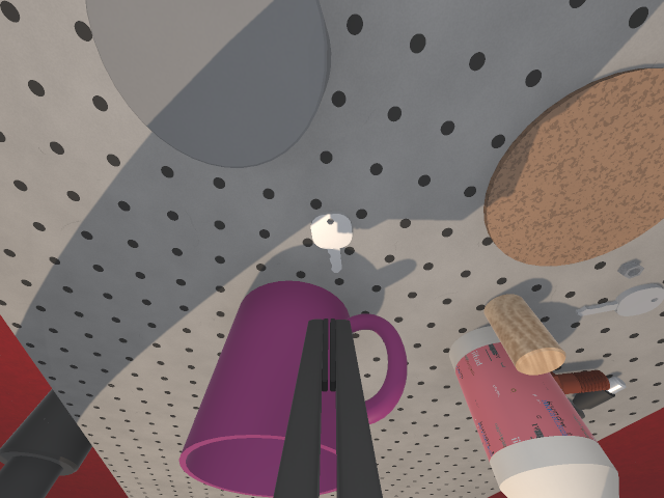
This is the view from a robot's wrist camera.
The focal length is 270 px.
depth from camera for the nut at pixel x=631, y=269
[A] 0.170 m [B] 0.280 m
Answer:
[A]
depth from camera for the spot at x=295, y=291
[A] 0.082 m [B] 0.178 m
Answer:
[B]
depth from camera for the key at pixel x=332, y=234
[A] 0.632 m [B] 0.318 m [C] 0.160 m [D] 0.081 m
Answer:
[C]
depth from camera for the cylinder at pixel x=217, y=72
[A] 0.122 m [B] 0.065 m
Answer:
[B]
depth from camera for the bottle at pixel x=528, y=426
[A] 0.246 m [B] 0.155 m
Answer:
[B]
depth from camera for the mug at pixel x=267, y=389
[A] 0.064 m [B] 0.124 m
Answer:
[B]
